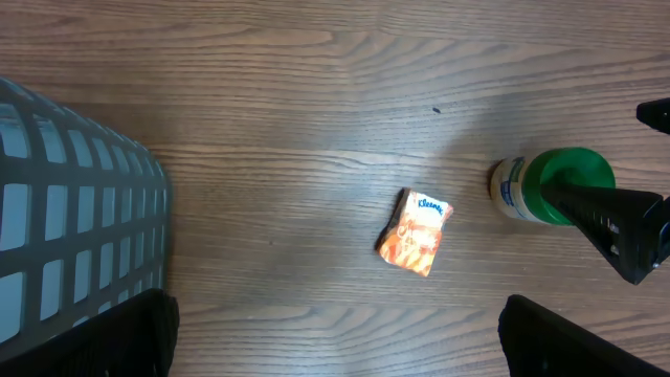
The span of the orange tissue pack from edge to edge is 5.0 cm.
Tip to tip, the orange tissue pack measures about 7.2 cm.
